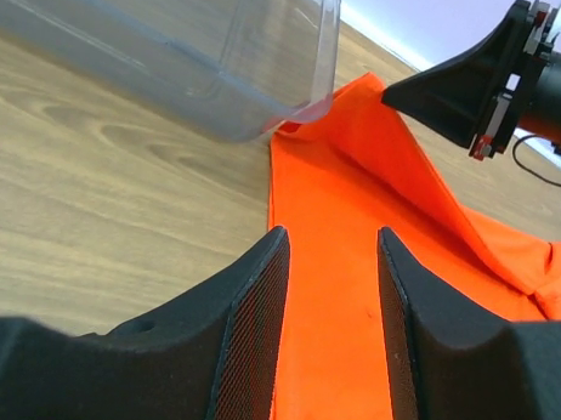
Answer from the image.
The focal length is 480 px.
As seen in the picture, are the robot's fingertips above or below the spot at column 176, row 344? above
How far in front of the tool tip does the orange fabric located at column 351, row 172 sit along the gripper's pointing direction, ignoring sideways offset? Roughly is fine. approximately 22 cm
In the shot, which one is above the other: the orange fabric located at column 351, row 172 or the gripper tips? the orange fabric located at column 351, row 172
